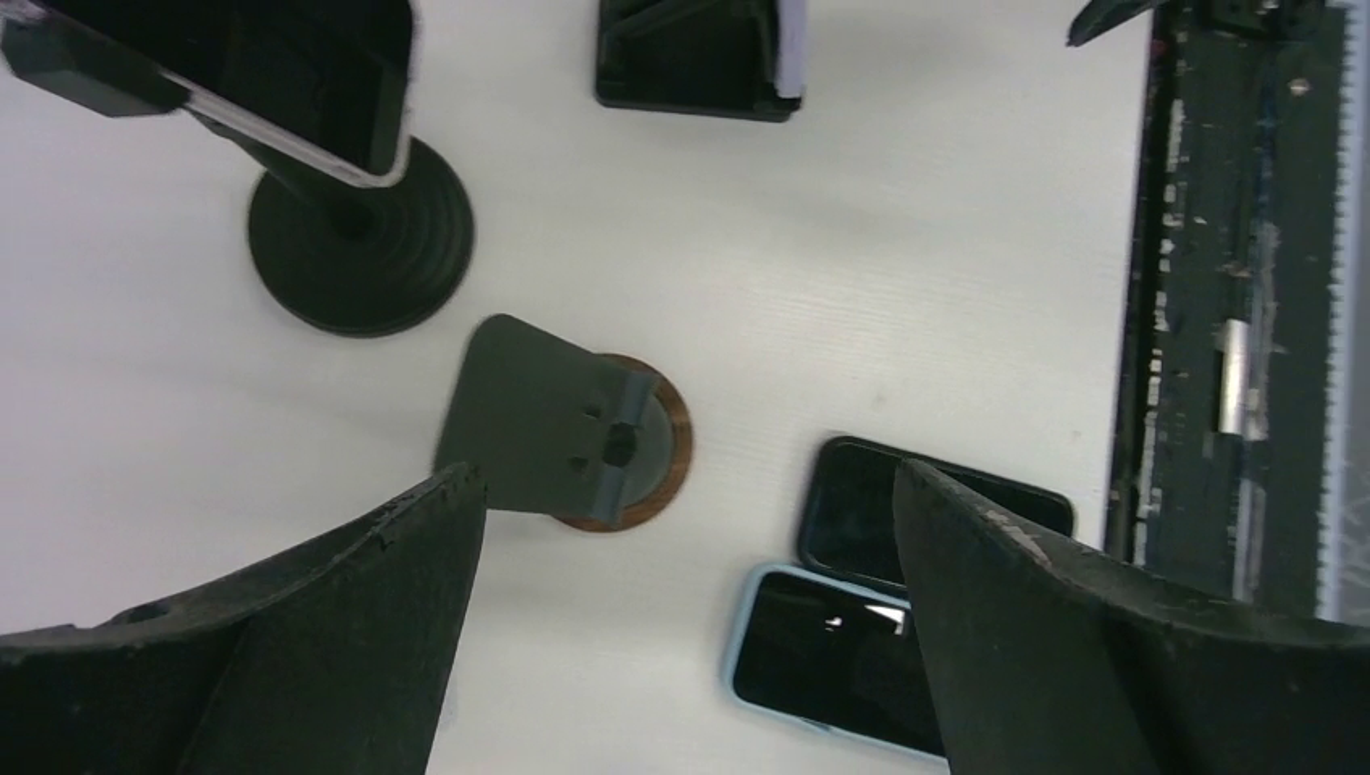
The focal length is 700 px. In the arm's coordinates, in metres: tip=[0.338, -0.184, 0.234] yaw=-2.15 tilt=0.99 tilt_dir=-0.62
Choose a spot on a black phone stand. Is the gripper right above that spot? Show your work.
Black phone stand: at (687, 49)
Where the gripper would land: (665, 471)
Gap right in the image ≈ 0.012 m
Gap up in the image ≈ 0.234 m
Image right, in the arm's axes = (cos(yaw), sin(yaw)) = (cos(-2.15), sin(-2.15)) = (-0.547, -0.837)
Image up, in the arm's axes = (-sin(yaw), cos(yaw)) = (0.837, -0.547)
Move = gap right * image right + gap up * image up = 0.012 * (-0.547, -0.837) + 0.234 * (0.837, -0.547) = (0.189, -0.138) m
Target = tip + move = (0.338, -0.184) + (0.189, -0.138) = (0.527, -0.322) m
Length of the move = sqrt(0.189^2 + (-0.138)^2) = 0.234 m
Lined up (within 0.02 m)? 0.234 >= 0.02, so no
